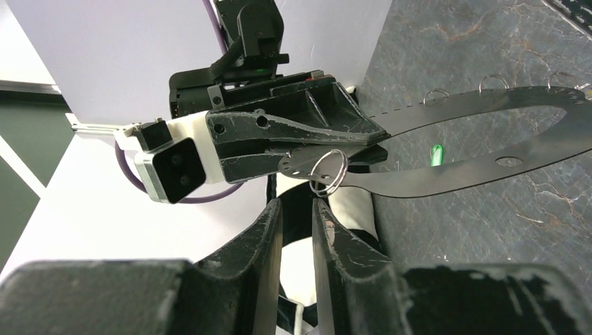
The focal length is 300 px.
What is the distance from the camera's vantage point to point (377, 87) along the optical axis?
0.80 metres

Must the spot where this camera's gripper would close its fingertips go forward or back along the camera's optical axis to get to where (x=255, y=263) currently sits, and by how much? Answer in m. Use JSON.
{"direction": "back", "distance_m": 0.075}

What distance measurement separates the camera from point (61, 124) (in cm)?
129.6

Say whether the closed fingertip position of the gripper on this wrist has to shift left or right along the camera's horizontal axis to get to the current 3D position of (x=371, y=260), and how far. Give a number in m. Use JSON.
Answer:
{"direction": "right", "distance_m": 0.020}

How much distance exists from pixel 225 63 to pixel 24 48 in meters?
1.39

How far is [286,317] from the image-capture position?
2.276ft

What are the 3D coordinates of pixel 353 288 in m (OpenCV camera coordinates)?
(0.007, 0.017, 0.042)

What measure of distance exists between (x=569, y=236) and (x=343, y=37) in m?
0.71

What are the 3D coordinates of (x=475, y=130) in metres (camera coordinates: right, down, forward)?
(0.253, -0.055, 0.434)

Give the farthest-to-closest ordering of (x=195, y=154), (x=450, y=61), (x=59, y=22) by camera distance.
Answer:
1. (x=59, y=22)
2. (x=450, y=61)
3. (x=195, y=154)

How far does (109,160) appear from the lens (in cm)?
98.3

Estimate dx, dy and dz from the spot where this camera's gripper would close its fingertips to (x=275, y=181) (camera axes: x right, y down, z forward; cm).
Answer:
(-7.2, 1.8, 73.0)

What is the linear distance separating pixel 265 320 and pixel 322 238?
3.1 centimetres

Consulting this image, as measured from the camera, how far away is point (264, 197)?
0.96 m

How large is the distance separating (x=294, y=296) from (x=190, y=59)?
2.282 ft

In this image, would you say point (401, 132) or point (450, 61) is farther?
point (450, 61)

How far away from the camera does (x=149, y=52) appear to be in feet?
2.75

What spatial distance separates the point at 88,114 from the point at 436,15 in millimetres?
1072

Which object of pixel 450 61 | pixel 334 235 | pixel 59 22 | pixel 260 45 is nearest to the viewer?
pixel 334 235

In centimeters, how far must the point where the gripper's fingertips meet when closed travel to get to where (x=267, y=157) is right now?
7.3

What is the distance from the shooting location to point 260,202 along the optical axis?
954 mm

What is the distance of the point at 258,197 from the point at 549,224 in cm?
75.8

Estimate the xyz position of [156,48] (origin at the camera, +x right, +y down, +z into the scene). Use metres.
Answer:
(-0.398, -0.332, 0.828)

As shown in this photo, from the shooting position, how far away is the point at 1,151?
1403 millimetres

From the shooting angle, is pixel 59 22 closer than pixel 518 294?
No

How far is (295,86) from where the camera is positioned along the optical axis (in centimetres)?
22.3

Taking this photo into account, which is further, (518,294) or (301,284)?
(301,284)
